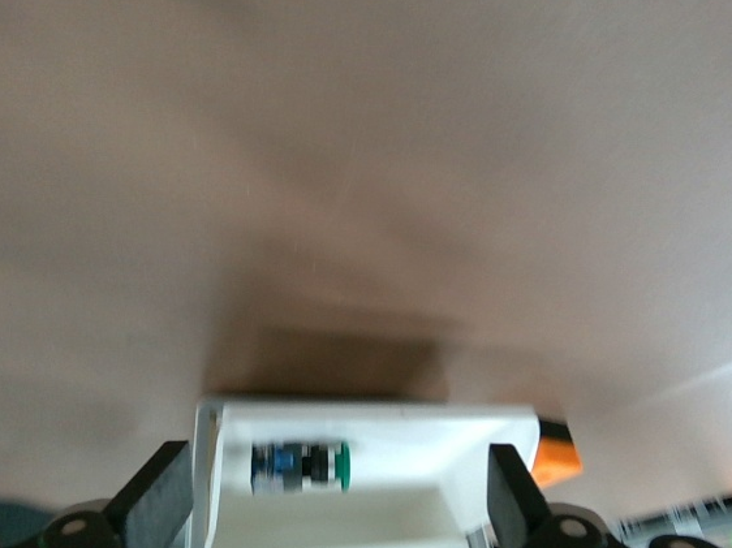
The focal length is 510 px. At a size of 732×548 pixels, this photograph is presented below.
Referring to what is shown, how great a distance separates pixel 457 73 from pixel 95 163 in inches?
8.11

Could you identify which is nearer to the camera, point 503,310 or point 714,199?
point 714,199

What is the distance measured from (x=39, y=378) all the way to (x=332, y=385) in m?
0.27

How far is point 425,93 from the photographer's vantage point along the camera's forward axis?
27.1cm

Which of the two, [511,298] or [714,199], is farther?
[511,298]

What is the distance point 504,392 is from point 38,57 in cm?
52.6

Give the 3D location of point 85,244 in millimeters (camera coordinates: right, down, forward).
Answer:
(-185, -20, 333)

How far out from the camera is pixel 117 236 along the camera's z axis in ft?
1.08

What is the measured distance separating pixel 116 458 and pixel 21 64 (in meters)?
0.52

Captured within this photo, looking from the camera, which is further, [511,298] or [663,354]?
[663,354]

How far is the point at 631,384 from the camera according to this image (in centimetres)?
60.2

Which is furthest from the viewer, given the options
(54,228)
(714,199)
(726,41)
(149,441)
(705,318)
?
(149,441)

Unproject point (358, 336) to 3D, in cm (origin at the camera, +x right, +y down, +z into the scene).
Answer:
(-0.6, 5.7, 45.7)

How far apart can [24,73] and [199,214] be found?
11.5cm

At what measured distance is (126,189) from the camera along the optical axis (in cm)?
30.1

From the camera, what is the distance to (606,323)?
0.48 metres

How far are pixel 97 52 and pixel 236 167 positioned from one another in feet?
0.29

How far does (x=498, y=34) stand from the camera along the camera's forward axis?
0.25 meters

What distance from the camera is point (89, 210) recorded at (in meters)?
0.31

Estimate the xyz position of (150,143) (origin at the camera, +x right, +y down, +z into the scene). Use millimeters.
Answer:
(-119, -72, 279)

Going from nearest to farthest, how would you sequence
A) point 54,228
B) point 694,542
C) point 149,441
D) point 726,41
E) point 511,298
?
point 694,542 < point 726,41 < point 54,228 < point 511,298 < point 149,441

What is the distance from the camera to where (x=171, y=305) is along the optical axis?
15.48 inches

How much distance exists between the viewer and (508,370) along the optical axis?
1.767ft
